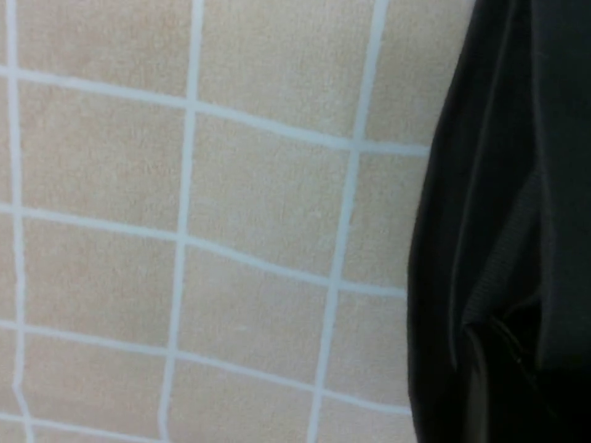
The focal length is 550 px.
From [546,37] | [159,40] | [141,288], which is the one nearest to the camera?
[546,37]

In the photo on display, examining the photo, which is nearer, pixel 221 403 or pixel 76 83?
pixel 76 83

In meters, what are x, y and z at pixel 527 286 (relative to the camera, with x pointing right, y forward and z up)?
(0.052, 0.123, -0.015)

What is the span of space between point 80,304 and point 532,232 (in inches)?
5.04

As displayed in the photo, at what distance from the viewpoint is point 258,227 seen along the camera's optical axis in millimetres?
155

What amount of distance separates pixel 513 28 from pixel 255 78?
0.202 feet

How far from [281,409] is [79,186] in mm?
90

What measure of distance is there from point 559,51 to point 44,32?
12.2 centimetres

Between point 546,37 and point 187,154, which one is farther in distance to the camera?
point 187,154

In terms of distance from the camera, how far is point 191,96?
145mm

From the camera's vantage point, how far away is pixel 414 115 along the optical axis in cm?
14.1

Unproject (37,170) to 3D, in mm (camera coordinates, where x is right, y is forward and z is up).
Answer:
(-70, 156, 14)

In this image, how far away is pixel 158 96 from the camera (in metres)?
0.146

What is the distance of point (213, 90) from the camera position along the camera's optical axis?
0.144 metres

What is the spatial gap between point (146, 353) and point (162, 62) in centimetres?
8.7

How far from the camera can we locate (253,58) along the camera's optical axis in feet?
0.459

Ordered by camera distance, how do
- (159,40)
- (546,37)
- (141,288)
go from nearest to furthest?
1. (546,37)
2. (159,40)
3. (141,288)

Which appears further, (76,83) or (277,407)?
(277,407)

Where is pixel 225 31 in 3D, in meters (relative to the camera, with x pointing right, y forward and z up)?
(-0.017, 0.138, 0.047)

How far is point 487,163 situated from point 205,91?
0.237 ft

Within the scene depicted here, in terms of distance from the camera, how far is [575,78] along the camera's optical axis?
113 mm

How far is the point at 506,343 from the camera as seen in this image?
10.2cm

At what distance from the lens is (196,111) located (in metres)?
0.146
